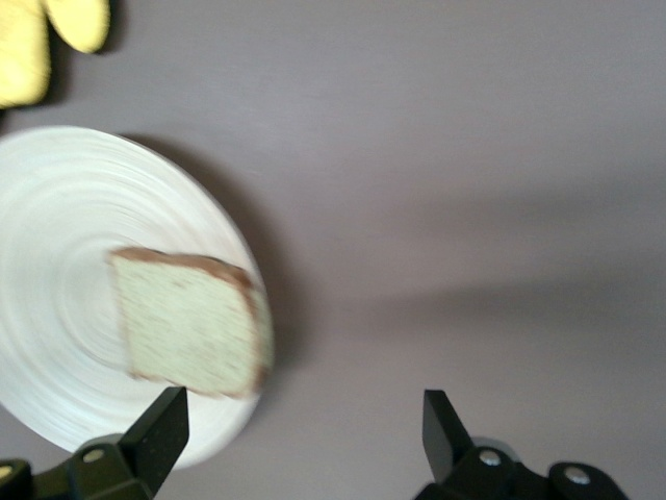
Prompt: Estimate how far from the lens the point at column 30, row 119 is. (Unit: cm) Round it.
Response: 34 centimetres

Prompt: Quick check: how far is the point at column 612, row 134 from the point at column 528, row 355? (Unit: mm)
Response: 168 millimetres

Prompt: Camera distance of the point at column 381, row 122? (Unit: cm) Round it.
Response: 29 centimetres

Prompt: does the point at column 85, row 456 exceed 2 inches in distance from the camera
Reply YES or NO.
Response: YES

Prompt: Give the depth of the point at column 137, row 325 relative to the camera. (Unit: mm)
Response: 326 millimetres

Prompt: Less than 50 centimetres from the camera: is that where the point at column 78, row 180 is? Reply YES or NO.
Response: YES

